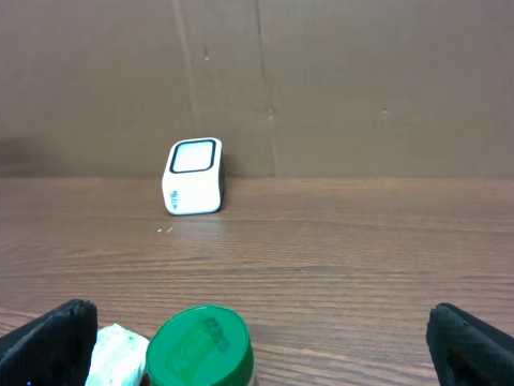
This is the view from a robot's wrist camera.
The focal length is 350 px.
**The jar at pixel (198, 355) on the left side of the tool? Return JSON.**
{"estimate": true}

**Is the jar at pixel (198, 355) still farther away than 0.056 m along the line the tool tip is pointing? Return JSON.**
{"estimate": true}

**The jar at pixel (198, 355) - up or down from the gripper's centerline in the wrist image? Return JSON.**
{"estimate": "down"}

